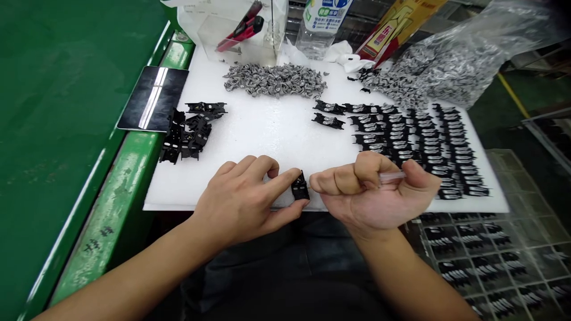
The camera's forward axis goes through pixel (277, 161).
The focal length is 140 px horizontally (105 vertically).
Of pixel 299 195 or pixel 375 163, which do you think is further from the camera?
pixel 299 195

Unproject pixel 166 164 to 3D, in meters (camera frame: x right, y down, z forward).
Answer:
(-0.153, 0.006, 0.196)

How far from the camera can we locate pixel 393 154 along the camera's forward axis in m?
0.244

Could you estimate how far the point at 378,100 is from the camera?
28.0 cm

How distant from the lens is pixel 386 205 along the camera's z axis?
0.134 m

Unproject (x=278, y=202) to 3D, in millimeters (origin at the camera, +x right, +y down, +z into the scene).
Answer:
(3, 78, 202)

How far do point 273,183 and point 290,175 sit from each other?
0.028 meters

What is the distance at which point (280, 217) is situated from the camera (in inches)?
6.58

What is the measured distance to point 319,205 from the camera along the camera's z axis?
0.680 feet

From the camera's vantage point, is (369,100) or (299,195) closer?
(299,195)

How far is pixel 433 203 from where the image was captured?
0.232 metres

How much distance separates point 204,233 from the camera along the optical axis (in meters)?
0.145

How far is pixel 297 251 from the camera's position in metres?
0.293

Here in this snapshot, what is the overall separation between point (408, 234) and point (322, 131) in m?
0.469

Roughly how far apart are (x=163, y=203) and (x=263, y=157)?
165 mm

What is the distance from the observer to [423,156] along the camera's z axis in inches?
10.05

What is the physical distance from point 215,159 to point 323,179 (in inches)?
6.01

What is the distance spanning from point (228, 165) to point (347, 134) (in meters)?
0.210

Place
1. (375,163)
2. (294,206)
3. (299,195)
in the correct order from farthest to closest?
(299,195) > (294,206) > (375,163)

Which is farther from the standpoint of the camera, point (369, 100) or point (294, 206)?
point (369, 100)

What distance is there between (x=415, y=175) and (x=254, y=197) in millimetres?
145

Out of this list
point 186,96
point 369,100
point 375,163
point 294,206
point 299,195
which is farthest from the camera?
point 369,100

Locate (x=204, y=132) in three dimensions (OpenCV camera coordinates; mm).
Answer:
(-105, -56, 204)
